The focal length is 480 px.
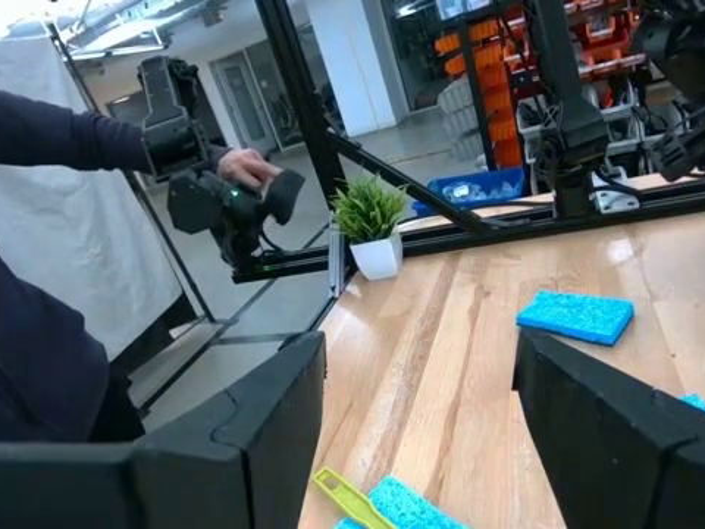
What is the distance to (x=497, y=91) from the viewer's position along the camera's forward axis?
2.51 metres

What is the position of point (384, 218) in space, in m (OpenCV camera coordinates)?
(0.048, -0.069, 0.707)

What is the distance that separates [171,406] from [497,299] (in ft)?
6.66

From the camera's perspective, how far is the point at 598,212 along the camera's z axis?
674mm

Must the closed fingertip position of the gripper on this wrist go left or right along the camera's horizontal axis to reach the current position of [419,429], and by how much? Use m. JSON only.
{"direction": "right", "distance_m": 0.047}

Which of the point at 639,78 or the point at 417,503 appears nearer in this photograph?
the point at 417,503

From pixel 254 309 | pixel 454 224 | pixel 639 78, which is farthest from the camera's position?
pixel 254 309

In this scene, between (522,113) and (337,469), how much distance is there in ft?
7.18

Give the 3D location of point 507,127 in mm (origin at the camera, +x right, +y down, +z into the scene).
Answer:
(847, -748, 2558)

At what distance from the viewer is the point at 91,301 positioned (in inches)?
91.17

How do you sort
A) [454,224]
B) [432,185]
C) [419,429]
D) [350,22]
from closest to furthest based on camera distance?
[419,429], [454,224], [432,185], [350,22]

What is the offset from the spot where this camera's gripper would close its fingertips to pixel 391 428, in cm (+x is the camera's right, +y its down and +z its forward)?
(2.3, 13.7, 34.2)

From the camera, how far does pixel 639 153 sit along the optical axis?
2036mm

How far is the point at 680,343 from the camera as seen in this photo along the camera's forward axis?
0.42 m

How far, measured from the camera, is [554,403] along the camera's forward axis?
8.5cm

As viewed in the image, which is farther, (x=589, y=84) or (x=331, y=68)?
(x=331, y=68)

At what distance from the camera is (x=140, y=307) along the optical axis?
258.2 cm

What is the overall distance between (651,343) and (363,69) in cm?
569.6

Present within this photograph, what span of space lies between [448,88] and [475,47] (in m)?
0.29

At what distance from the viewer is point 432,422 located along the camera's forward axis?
17.27 inches

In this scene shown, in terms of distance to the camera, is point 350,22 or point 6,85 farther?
point 350,22

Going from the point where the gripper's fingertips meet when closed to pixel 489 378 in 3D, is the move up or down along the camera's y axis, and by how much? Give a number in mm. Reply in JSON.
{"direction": "down", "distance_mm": 94}

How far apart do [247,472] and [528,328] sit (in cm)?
49.8

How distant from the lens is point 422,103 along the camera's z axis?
5.71 m

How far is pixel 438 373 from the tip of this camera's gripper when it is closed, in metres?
0.41

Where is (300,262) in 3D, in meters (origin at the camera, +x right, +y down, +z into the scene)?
(-0.097, -0.004, 0.899)

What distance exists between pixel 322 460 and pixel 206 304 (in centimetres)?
276.2
